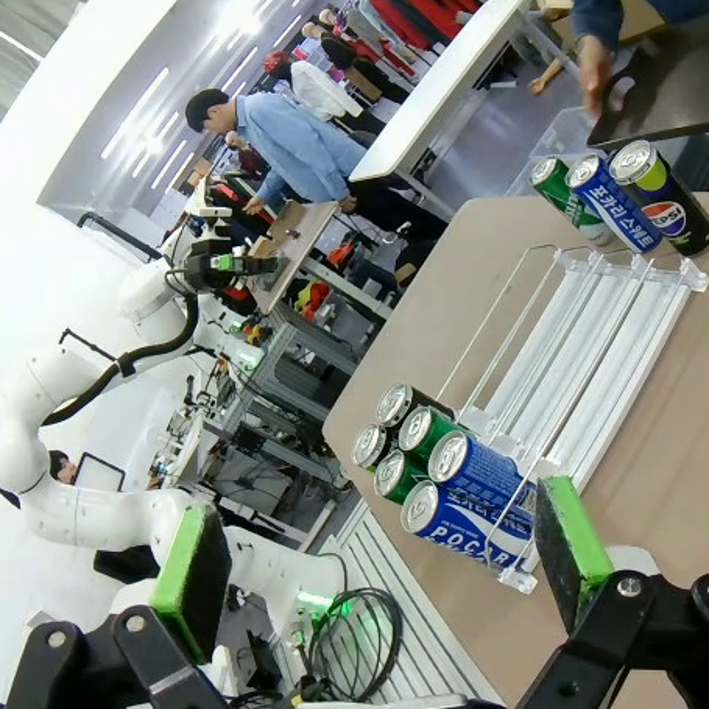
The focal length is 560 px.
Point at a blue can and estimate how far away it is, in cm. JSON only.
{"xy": [444, 518], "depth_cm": 49.8}
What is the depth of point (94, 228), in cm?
333.6
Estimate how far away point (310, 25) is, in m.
3.832
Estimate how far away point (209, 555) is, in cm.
11.6
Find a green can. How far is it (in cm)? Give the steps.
Location: (396, 476)
Edges: (378, 494), (411, 463)
Apparent span = √((411 − 378)² + (494 − 463)²) = 45 px
Physical span ≈ 4.9 cm
Depth = focal length × physical span / apparent span = 560 × 4.9 / 45 = 61.0 cm
